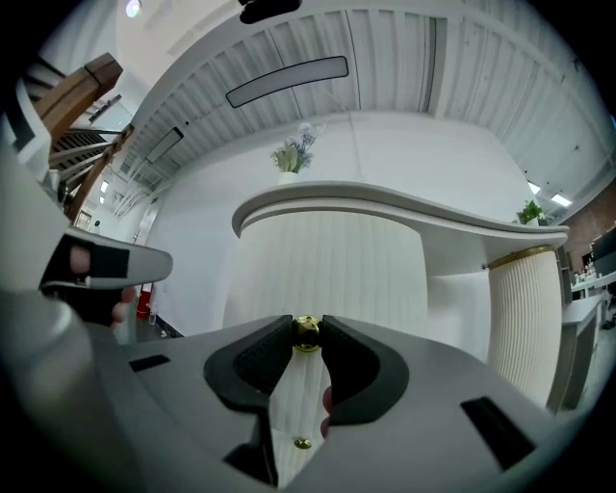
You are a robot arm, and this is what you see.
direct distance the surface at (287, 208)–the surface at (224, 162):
198.5 cm
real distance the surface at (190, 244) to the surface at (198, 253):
22.2 cm
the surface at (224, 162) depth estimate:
156.7 cm
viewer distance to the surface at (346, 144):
108.1 cm
